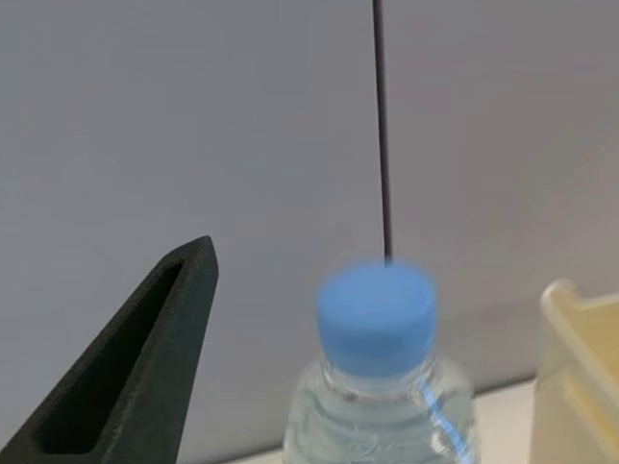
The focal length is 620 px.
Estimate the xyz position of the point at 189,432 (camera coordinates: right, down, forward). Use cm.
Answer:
(-6.2, 10.7, 33.3)

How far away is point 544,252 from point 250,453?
19.8 cm

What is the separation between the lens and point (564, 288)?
0.244 meters

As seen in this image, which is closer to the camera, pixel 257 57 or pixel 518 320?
pixel 257 57

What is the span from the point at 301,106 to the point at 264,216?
0.171 feet

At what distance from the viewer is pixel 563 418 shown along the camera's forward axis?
0.757ft

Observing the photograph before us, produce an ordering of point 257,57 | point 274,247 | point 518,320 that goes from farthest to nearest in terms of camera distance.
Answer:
1. point 518,320
2. point 274,247
3. point 257,57

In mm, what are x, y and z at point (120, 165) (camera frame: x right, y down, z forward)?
(-72, -25, 257)

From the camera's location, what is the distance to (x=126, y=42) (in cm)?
23.4

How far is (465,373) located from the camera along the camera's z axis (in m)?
0.349

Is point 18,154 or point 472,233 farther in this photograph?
point 472,233

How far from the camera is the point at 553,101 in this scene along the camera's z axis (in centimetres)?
27.7

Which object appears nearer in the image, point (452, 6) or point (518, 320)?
point (452, 6)

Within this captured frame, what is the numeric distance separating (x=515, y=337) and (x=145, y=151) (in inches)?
8.76

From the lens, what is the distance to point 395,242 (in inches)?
11.76

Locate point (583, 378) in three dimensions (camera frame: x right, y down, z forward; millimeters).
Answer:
(98, 52, 208)

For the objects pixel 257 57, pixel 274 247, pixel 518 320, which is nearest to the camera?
pixel 257 57

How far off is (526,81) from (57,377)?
0.252m

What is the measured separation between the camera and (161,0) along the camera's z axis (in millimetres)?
229

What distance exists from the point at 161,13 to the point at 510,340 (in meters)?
0.245

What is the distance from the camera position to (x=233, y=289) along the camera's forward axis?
0.296 metres

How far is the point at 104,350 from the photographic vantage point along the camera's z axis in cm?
9.4

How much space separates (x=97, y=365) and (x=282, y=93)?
18.1 centimetres
